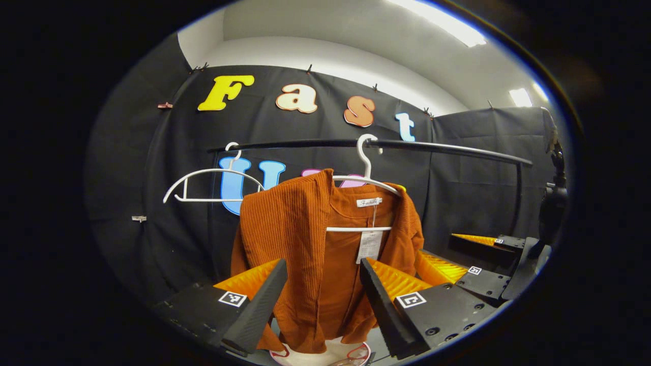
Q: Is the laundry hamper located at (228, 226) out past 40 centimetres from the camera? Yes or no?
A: I don't see any laundry hamper in this image.
Q: Between pixel (263, 90) and pixel (341, 110), what's the distance? I need it in centimeters.
A: 49.9 centimetres
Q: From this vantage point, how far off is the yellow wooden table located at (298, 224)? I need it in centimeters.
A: No yellow wooden table in view, so I can't say.
Q: Depth reading at pixel (206, 262)? I need it in centimeters.
A: 63.2 centimetres
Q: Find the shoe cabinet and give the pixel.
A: I can't find the shoe cabinet in this picture.
Q: Point to the orange shirt, then give the depth in centimeters.
A: (315, 244), 20.4 centimetres
